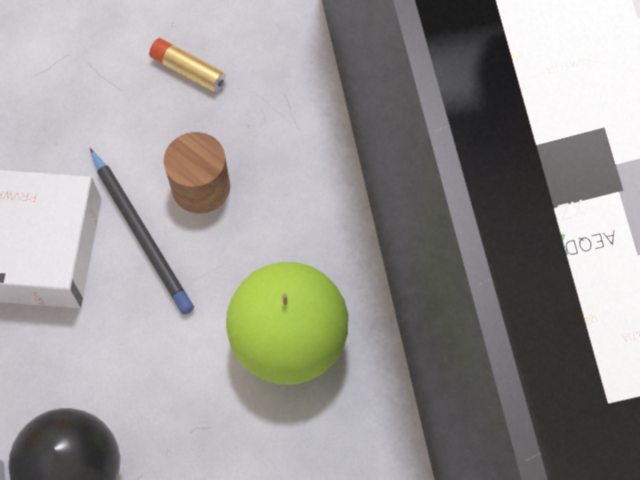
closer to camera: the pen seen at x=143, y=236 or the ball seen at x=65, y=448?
The ball

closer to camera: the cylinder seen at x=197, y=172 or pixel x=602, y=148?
Pixel x=602, y=148

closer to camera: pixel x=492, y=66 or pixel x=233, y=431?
Pixel x=233, y=431

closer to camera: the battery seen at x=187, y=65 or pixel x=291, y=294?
Pixel x=291, y=294

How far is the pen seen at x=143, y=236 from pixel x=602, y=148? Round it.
Approx. 28 centimetres

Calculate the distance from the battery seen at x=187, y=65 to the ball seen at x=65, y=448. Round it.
Approx. 26 centimetres

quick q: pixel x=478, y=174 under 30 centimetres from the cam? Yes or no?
No

